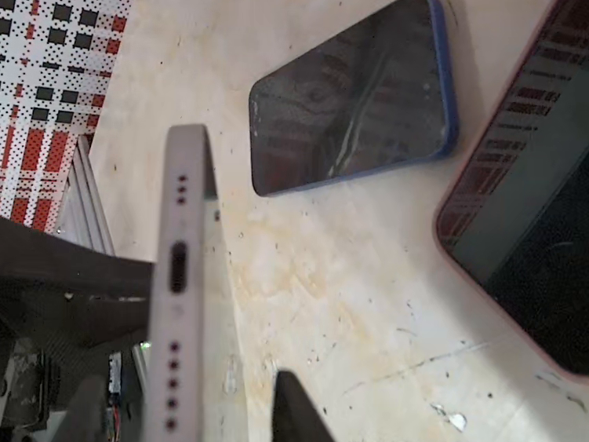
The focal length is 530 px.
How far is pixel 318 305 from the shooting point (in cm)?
30.4

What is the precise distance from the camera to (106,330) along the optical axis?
0.585 ft

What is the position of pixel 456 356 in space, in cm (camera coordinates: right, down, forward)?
(6.1, 4.7, 24.2)

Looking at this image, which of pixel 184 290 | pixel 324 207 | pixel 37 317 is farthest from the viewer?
pixel 324 207

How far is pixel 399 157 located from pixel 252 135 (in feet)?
0.392

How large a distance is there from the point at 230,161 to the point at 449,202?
0.596ft

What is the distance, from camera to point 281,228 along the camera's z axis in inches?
13.01

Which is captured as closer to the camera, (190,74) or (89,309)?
(89,309)

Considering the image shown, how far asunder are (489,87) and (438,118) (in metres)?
0.022

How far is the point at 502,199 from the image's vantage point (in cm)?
21.4

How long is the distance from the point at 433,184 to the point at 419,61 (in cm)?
5.0

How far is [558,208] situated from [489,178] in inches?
0.96

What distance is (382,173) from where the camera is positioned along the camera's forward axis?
0.269 m

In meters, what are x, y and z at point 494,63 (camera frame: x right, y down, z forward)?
(0.077, -0.060, 0.223)

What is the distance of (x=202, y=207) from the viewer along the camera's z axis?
88mm

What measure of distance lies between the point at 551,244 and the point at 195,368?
0.162m

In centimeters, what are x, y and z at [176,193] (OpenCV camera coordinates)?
(-2.0, -0.4, 9.0)

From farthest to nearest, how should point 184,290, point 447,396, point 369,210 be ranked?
point 369,210 → point 447,396 → point 184,290

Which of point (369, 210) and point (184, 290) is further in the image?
point (369, 210)

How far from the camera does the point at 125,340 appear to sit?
7.24 inches

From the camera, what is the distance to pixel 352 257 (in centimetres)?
28.4

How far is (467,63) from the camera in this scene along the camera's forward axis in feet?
0.760

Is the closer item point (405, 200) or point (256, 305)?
point (405, 200)
